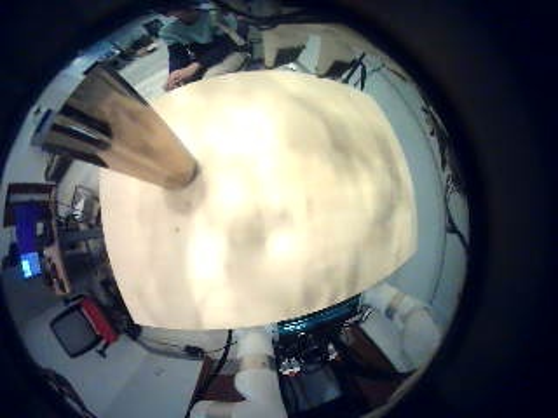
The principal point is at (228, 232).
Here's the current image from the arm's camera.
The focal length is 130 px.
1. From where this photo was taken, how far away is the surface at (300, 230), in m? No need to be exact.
In this image, the depth of the surface at (300, 230) is roughly 0.27 meters.
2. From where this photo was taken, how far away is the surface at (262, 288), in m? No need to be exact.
In this image, the depth of the surface at (262, 288) is roughly 0.29 meters.
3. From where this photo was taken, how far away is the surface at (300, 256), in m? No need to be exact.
In this image, the depth of the surface at (300, 256) is roughly 0.27 meters.
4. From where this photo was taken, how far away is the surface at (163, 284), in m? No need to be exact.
In this image, the depth of the surface at (163, 284) is roughly 0.31 meters.
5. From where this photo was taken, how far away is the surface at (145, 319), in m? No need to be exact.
In this image, the depth of the surface at (145, 319) is roughly 0.33 meters.
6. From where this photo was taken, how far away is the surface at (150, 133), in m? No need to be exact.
In this image, the depth of the surface at (150, 133) is roughly 0.12 meters.
